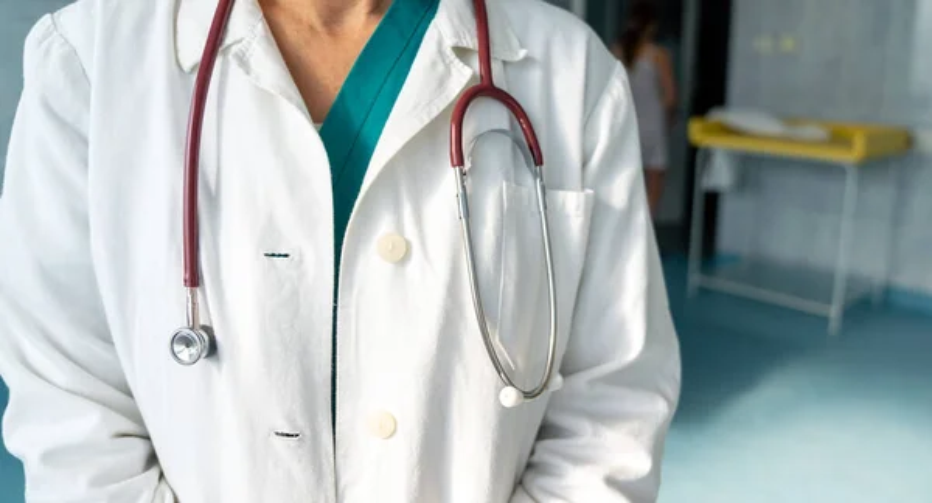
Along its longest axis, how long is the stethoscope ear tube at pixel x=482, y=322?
17 centimeters
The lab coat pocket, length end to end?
14 centimeters
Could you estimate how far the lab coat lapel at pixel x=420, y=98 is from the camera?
99 centimeters
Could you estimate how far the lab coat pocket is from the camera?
100 centimeters
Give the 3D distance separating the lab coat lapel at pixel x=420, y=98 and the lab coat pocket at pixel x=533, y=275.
15 centimeters
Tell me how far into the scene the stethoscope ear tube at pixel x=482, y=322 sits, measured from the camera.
96 centimeters
